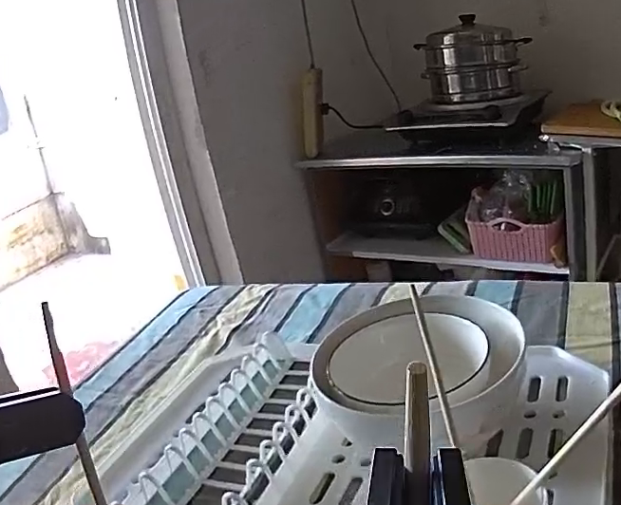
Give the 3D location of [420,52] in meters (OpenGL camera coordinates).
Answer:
(0.316, 0.618, -1.703)

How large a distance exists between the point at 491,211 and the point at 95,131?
235.1 centimetres

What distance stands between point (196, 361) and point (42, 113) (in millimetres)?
3027

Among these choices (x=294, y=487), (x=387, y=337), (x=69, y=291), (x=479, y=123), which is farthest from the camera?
(x=69, y=291)

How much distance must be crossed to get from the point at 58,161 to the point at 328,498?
136.24 inches

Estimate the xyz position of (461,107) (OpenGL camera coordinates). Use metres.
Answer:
(0.344, 0.347, -1.322)

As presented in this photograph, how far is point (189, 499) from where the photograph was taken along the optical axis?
411mm

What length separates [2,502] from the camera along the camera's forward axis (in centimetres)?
45.9

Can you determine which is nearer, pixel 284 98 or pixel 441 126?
pixel 441 126

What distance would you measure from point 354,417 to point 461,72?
3.848 feet

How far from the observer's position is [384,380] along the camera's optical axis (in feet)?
1.398

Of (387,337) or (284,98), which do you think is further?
(284,98)

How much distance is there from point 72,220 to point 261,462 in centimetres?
367.0

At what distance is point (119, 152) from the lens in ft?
9.450

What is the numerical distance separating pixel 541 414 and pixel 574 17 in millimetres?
1370

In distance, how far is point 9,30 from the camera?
100.44 inches

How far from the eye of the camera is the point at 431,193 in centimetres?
153.4

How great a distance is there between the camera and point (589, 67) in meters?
1.418

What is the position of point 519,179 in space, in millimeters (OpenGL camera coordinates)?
(476, 175, -1286)

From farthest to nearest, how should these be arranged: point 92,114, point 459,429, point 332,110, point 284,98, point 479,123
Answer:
point 92,114 → point 332,110 → point 284,98 → point 479,123 → point 459,429

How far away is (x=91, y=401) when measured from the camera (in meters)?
0.596

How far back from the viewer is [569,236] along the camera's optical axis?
3.912 feet

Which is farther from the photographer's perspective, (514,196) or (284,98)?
(284,98)
